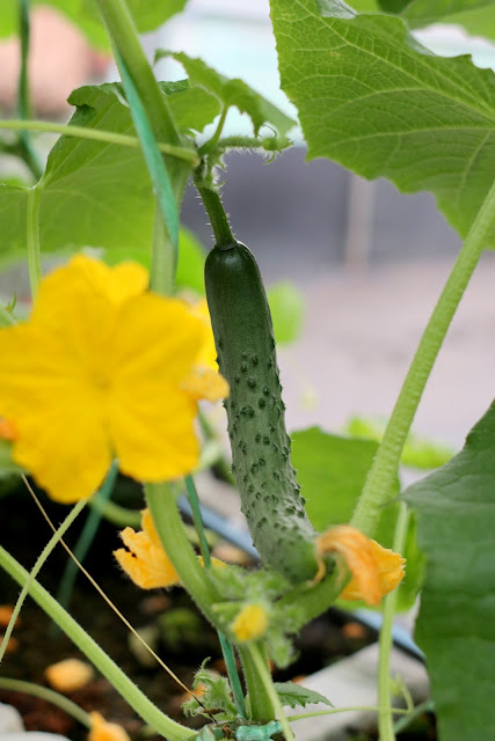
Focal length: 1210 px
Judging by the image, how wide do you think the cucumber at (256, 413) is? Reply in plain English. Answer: The cucumber at (256, 413): about 2.1 centimetres.
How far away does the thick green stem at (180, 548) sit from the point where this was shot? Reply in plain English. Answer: It's 39.3 centimetres away.
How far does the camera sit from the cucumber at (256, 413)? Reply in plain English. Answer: 44.5 centimetres, roughly.
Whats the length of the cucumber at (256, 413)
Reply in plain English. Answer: About 12.7 centimetres.
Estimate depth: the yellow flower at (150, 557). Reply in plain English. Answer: Around 42.7 centimetres.
